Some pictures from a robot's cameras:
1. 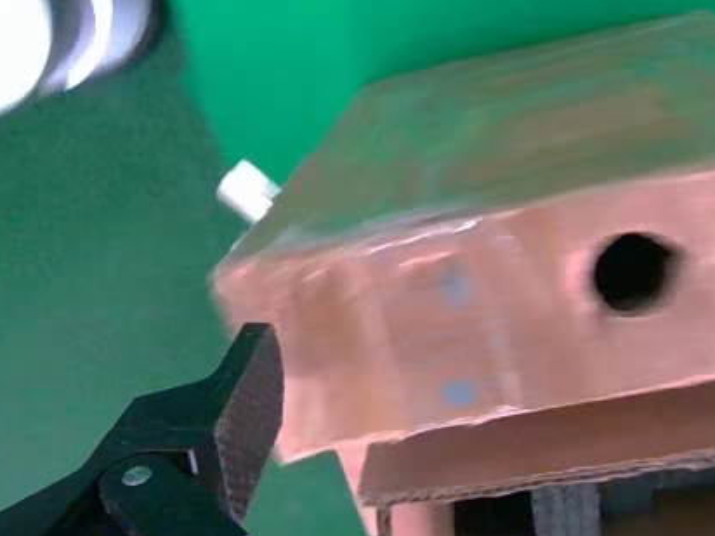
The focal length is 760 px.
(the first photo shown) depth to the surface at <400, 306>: 168 mm.
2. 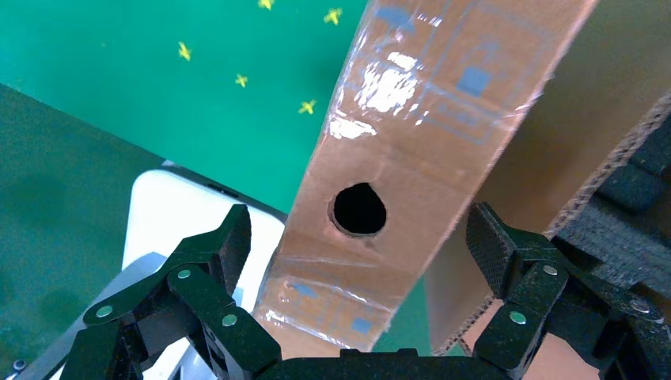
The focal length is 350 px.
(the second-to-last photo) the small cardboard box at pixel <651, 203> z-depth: 150 mm.
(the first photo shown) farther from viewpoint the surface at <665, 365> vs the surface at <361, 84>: The surface at <361, 84>.
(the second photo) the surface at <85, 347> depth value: 74 mm.
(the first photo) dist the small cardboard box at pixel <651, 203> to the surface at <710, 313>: 28 mm.
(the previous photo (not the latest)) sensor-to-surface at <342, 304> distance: 171 mm.
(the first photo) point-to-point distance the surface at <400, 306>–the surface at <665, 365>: 61 mm.
